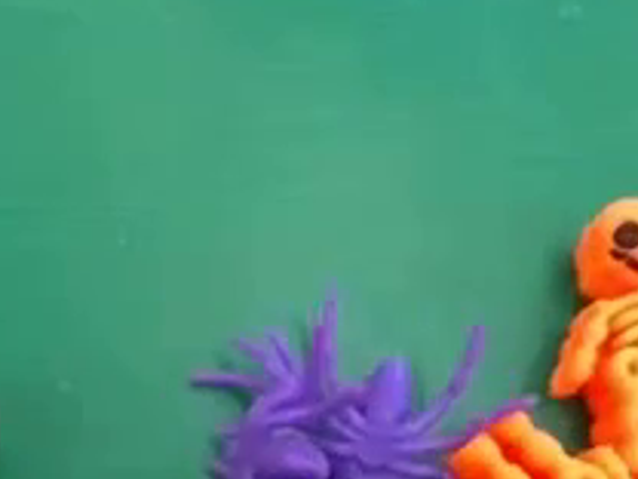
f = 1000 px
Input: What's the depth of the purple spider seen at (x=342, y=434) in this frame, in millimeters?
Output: ~117 mm
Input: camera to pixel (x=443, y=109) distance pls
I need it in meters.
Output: ~0.146 m
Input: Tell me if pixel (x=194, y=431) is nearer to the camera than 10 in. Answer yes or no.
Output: yes
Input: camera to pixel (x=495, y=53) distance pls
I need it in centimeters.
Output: ~15.1 cm
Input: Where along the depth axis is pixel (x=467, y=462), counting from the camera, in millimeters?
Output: ~118 mm
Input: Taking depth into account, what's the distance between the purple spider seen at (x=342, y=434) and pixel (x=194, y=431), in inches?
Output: ~0.7 in
